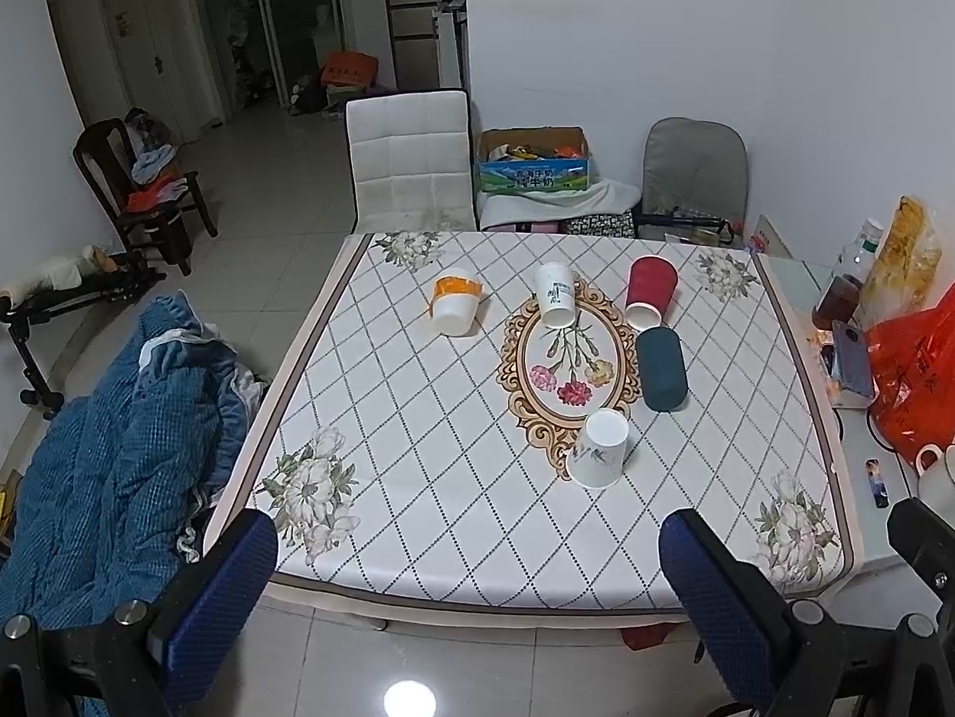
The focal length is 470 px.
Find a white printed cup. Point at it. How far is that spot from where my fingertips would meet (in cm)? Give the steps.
Where the fingertips would meet: pixel (465, 496), depth: about 13.1 cm
White printed cup: pixel (555, 305), depth: about 72.5 cm
Forward = object depth - fingertip depth = 72.5 - 13.1 = 59.4 cm
Right of the fingertips: about 14.0 cm
Down from the fingertips: about -14.3 cm
Total distance = sqrt(forward^2 + right^2 + down^2) = sqrt(59.4^2 + 14.0^2 + (-14.3)^2) = 62.7 cm
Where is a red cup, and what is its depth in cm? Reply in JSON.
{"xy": [650, 294], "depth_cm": 71.6}
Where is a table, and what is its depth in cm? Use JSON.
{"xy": [431, 466], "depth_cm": 61.0}
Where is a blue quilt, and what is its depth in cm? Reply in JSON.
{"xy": [103, 481], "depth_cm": 94.7}
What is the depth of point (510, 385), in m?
0.695
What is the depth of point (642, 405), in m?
0.654
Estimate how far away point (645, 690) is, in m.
0.958
